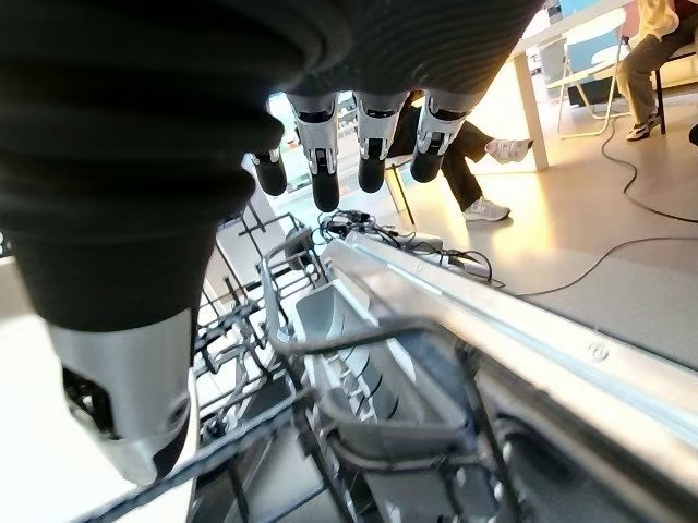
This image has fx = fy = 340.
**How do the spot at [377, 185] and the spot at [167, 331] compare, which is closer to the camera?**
The spot at [167, 331]

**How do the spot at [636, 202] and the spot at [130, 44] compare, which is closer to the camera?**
The spot at [130, 44]

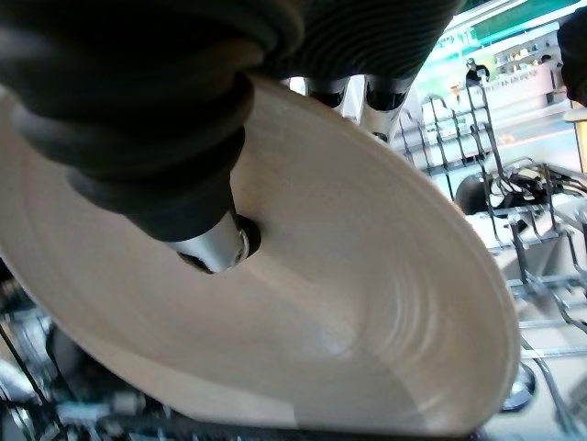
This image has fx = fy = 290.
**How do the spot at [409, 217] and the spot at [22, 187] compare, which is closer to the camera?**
The spot at [409, 217]

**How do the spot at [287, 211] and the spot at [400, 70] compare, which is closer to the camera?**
The spot at [400, 70]

